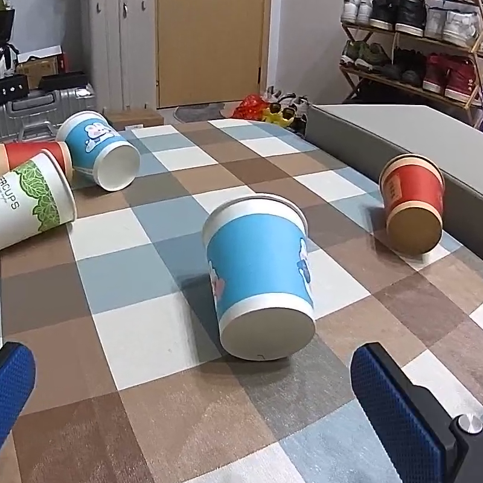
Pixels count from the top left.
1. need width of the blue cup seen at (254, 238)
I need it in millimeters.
approx. 56 millimeters
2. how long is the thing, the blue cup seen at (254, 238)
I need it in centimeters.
approx. 10.1 centimeters
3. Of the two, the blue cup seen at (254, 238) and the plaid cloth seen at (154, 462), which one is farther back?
the blue cup
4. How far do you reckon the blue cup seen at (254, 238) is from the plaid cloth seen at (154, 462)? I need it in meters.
approx. 0.133 meters
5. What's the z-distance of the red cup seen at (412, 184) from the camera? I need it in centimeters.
approx. 29.3 centimeters
